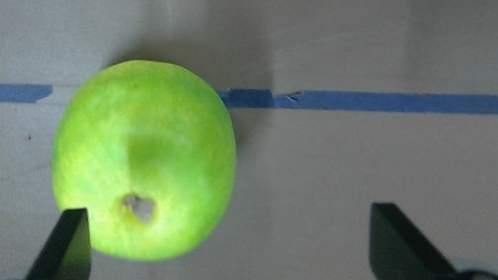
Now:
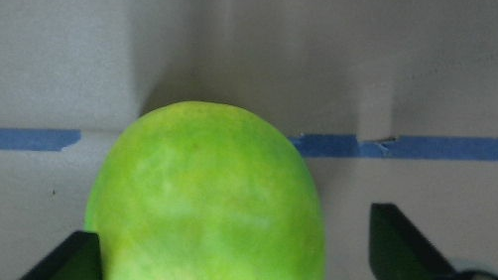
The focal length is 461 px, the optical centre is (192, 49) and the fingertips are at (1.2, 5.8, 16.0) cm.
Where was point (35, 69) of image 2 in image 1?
[15, 34]
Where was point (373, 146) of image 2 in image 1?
[284, 99]
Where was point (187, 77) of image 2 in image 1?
[139, 43]
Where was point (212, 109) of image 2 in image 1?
[154, 64]
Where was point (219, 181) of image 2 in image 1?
[150, 109]
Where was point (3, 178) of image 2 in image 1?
out of view
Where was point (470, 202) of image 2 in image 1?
[360, 144]
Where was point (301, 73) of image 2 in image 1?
[227, 40]
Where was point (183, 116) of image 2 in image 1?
[129, 68]
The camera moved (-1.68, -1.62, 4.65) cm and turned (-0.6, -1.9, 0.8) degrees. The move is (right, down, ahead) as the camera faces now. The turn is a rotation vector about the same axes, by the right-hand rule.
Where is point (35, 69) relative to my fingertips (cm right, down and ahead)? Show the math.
Same point in image 1: (15, 34)
Lens distortion: small
Without the rotation = (15, 34) rotated by (0.6, 1.9, -0.8) degrees = (32, 32)
Parallax in y = 32 - 69 = -37 px
Pixels from centre = 32 - 49 = -17 px
Depth = (focal length * move down - pixels from centre * move ahead) / parallax = (461 * (-1.62) - (-17) * 4.65) / (-37) = (-746.82 - (-79.05)) / (-37) = -667.77 / (-37) = 18.0 cm
Right of the camera = (x - centre x) * depth / focal length = (35 - 192) * 18.0 / 461 = -6.1 cm
Down from the camera = (y - centre y) * depth / focal length = (69 - 49) * 18.0 / 461 = 0.8 cm
From the fingertips = (right, down, depth) - fingertips = (-6.1, 0.8, 18.0) - (1.2, 5.8, 16.0) = (-7.3, -5.0, 2.0) cm
Would the fingertips close on that exact spot? no
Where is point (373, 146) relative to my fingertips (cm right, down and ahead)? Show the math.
Same point in image 1: (284, 99)
Lens distortion: small
Without the rotation = (284, 99) rotated by (0.6, 1.9, -0.8) degrees = (301, 93)
Parallax in x = 301 - 373 = -72 px
Pixels from centre = 301 - 192 = 109 px
Depth = (focal length * move right - pixels from centre * move ahead) / parallax = (461 * (-1.68) - 109 * 4.65) / (-72) = (-774.48 - 506.85) / (-72) = -1281.33 / (-72) = 17.8 cm
Right of the camera = (x - centre x) * depth / focal length = (373 - 192) * 17.8 / 461 = 7.0 cm
Down from the camera = (y - centre y) * depth / focal length = (146 - 49) * 17.8 / 461 = 3.7 cm
From the fingertips = (right, down, depth) - fingertips = (7.0, 3.7, 17.8) - (1.2, 5.8, 16.0) = (5.8, -2.1, 1.8) cm
Would the fingertips close on that exact spot? no
